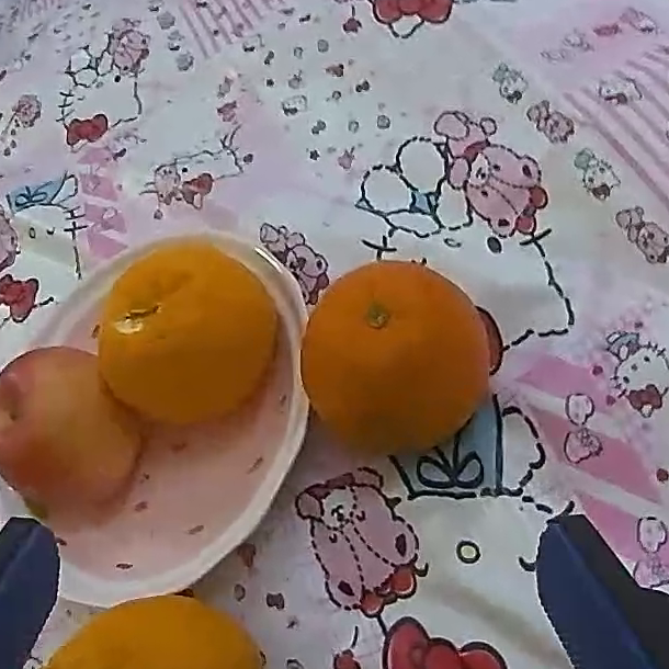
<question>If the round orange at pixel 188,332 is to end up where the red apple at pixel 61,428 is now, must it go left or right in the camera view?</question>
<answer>left</answer>
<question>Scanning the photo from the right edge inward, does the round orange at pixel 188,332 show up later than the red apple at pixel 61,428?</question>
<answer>no</answer>
